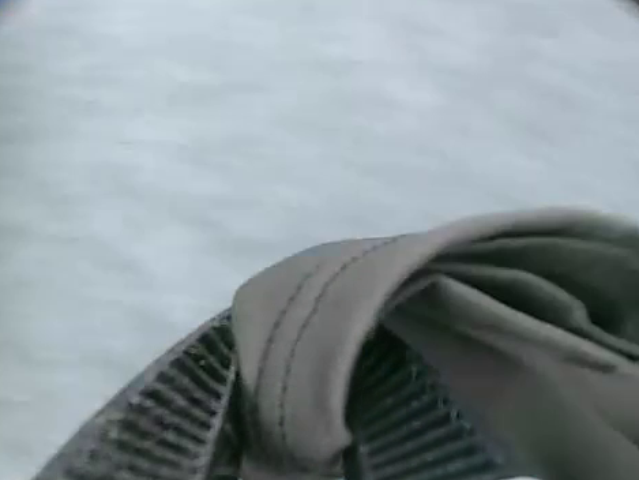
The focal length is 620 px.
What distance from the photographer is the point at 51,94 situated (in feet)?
0.95

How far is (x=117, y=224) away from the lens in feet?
0.92

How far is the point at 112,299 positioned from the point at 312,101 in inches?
5.13

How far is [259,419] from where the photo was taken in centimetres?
10.8

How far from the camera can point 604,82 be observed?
0.31m

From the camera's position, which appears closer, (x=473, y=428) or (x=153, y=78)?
(x=473, y=428)

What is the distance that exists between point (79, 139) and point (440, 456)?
0.813 feet

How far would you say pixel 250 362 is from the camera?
111 mm

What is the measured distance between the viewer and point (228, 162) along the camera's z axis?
0.29 metres

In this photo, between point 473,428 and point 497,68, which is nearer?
point 473,428

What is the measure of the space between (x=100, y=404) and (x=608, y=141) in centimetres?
26.8

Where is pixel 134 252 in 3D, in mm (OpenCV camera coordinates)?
(-83, 6, 279)

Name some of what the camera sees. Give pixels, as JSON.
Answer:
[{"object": "olive shirt", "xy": [545, 303]}]

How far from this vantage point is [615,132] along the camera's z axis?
30.9 centimetres

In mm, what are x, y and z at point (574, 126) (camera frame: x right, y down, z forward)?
(128, -57, 308)

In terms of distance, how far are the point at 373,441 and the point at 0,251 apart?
234 millimetres

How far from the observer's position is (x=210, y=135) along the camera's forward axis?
0.29 metres

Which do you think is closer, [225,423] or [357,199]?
[225,423]
